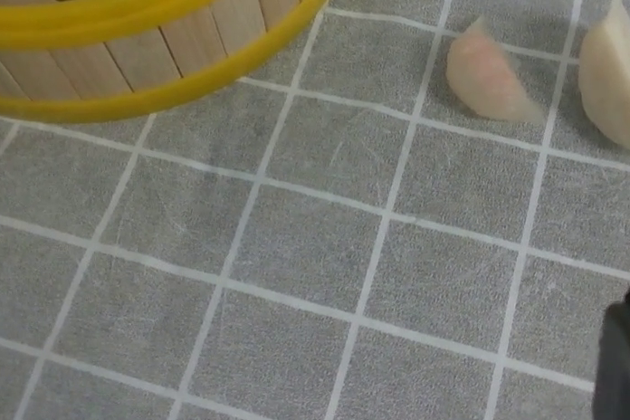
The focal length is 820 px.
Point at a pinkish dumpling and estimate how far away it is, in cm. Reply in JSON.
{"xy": [486, 88], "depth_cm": 29.7}
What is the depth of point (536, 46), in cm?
32.1
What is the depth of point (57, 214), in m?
0.301
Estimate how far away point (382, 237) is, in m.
0.292
